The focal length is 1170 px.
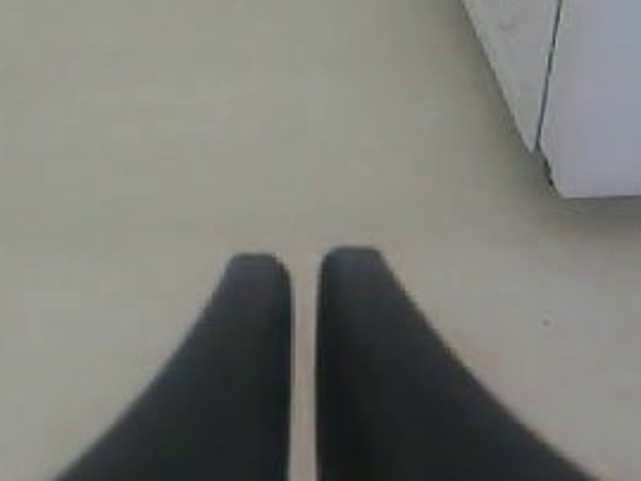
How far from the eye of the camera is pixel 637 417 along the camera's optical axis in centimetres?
35.5

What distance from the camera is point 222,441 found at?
3.21 inches

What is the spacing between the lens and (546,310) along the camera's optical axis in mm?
388

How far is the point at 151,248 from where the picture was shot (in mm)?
410

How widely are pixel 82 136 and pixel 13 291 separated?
87 mm

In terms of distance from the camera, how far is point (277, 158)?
44.9cm

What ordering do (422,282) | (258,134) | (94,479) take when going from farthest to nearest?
(258,134)
(422,282)
(94,479)

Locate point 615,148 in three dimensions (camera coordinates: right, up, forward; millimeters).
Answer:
(96, 30, 384)

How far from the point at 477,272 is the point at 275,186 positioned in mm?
84

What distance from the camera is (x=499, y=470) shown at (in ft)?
0.26

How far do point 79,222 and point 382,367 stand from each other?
34.0 cm

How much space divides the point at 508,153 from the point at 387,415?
37.7 centimetres

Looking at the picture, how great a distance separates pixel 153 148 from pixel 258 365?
368 mm

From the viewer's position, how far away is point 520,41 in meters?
0.41

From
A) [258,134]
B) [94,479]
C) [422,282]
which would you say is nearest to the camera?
[94,479]

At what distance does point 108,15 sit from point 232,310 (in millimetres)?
448

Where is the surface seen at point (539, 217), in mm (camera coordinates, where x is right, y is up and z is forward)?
(78, 8, 424)

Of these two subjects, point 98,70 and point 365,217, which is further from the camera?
point 98,70

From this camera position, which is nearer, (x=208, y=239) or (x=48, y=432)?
(x=48, y=432)

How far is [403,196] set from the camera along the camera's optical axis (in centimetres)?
43.3

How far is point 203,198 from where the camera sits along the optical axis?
430 millimetres

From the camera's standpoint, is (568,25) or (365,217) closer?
(568,25)

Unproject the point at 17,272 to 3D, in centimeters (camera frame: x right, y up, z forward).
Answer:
(-10.2, -1.0, 40.0)
